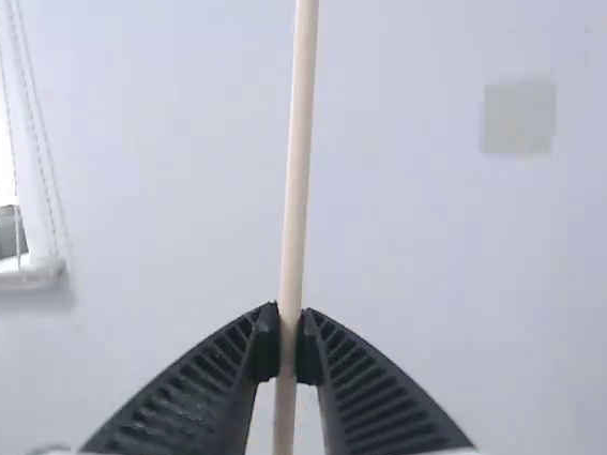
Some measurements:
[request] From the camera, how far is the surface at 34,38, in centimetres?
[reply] 58.3
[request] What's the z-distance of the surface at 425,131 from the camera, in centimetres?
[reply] 44.8
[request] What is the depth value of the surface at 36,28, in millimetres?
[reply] 578
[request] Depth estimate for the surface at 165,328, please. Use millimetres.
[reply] 630
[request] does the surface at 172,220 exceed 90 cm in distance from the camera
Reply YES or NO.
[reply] NO.
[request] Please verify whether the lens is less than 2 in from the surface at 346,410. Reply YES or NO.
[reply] NO.
